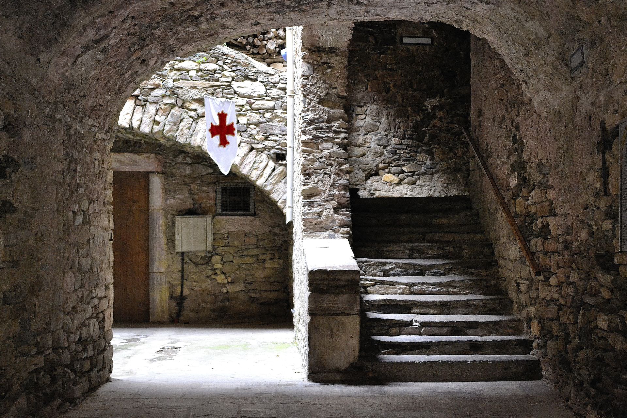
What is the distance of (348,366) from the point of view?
4047 millimetres

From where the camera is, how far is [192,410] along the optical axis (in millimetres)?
3291

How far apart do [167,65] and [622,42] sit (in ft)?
17.8

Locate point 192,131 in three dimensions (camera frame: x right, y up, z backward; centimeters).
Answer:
(-150, 96, -675)

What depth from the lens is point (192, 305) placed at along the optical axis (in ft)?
25.9

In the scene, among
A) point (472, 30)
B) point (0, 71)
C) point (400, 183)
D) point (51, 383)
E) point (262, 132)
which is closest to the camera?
point (0, 71)

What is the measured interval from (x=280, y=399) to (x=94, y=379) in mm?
1328

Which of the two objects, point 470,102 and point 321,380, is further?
point 470,102

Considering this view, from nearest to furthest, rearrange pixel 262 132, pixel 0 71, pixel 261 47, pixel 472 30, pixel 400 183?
1. pixel 0 71
2. pixel 472 30
3. pixel 400 183
4. pixel 262 132
5. pixel 261 47

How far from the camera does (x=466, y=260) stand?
503cm

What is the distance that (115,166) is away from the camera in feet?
25.6

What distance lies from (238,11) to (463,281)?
116 inches

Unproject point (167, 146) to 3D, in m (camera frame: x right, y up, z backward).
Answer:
(-2.11, 0.90, -7.85)

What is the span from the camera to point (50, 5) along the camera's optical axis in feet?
8.30

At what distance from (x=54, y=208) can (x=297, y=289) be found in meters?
3.13

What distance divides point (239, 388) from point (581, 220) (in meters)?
2.55

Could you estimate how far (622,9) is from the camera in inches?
101

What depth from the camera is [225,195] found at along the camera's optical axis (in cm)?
800

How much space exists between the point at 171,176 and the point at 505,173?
16.2 feet

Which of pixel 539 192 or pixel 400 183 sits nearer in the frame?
pixel 539 192

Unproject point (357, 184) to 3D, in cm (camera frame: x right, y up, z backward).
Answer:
(46, 26, -575)

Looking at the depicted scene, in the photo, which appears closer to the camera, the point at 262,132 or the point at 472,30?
the point at 472,30

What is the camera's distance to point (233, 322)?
7.77 meters
